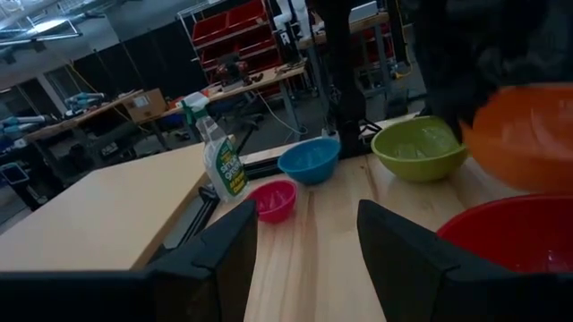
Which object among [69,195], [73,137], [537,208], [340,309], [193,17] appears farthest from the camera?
[193,17]

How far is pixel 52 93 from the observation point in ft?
15.02

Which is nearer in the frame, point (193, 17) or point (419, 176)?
point (419, 176)

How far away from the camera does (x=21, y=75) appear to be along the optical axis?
4.55 m

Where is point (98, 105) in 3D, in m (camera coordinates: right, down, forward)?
(-2.517, -0.778, 3.810)

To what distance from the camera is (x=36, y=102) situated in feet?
14.77

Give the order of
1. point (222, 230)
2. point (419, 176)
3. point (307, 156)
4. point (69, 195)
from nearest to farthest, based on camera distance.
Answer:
1. point (222, 230)
2. point (419, 176)
3. point (307, 156)
4. point (69, 195)

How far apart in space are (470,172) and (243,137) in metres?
3.22

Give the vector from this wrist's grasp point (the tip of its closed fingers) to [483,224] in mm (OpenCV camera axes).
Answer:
(211, 51, 216)

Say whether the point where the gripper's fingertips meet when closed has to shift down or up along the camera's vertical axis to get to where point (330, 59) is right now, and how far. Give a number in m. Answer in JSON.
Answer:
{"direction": "up", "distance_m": 0.236}

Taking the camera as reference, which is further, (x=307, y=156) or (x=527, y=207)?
(x=307, y=156)

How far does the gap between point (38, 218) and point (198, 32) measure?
3.37m

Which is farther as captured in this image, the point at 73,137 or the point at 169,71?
the point at 169,71

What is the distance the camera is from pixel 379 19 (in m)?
2.45

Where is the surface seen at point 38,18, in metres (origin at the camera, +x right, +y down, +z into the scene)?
(-4.019, -2.333, 4.607)

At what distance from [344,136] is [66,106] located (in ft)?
13.76

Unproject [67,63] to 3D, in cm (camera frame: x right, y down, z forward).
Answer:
(-355.4, -160.4, 460.6)

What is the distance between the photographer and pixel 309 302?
1.368ft

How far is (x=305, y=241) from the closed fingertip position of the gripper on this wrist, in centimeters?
43.8

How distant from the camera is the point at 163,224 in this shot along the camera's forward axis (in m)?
0.67

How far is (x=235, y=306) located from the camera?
74 millimetres

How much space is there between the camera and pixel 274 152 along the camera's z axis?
0.91 metres

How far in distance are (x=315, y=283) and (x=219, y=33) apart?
3.77m

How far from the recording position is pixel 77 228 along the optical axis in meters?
0.81

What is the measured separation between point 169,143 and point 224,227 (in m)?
4.05

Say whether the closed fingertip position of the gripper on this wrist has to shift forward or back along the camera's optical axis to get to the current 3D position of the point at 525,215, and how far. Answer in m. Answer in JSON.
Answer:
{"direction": "forward", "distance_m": 0.207}

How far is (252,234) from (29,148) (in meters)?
4.35
